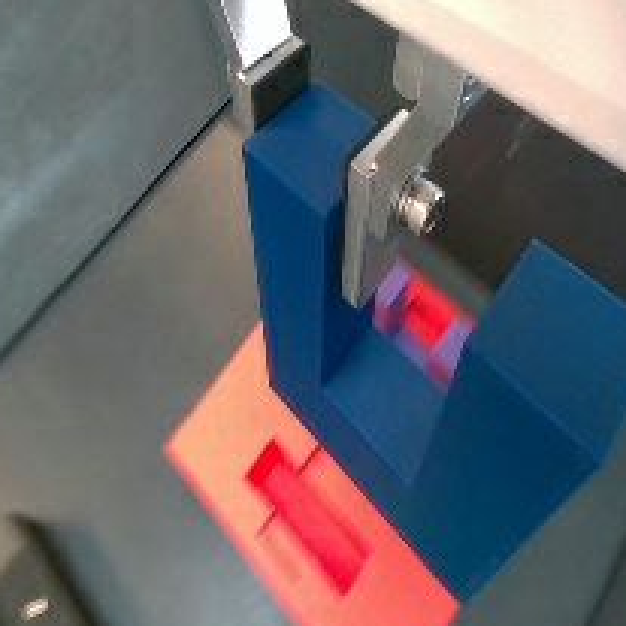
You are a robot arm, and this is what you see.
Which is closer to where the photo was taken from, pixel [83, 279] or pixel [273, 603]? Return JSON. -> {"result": "pixel [273, 603]"}
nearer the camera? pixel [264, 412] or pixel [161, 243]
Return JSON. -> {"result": "pixel [264, 412]"}
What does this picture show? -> Metal gripper fingers hold a dark blue U-shaped block above an orange-red base with slots cut into it, with a purple piece partly visible behind the block.
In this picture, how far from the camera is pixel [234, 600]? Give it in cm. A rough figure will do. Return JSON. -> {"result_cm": 39}
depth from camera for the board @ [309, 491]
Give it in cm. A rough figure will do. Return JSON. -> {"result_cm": 40}
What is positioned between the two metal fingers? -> One arm of the blue U-shaped block is between the metal fingers.
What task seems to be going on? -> Assembling blocks onto a slotted base
